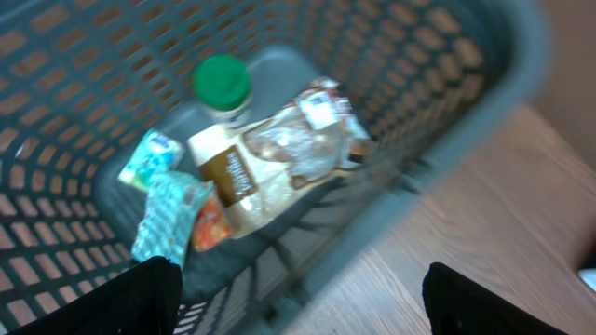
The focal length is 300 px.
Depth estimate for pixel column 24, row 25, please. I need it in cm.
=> 22.0 centimeters
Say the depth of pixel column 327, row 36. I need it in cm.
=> 38.7 centimeters
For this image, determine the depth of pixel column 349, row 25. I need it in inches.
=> 13.5 inches
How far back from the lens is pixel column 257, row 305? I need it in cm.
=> 18.3 centimeters
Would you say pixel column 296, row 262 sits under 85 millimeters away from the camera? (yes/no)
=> No
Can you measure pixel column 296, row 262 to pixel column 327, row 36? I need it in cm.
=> 29.9 centimeters
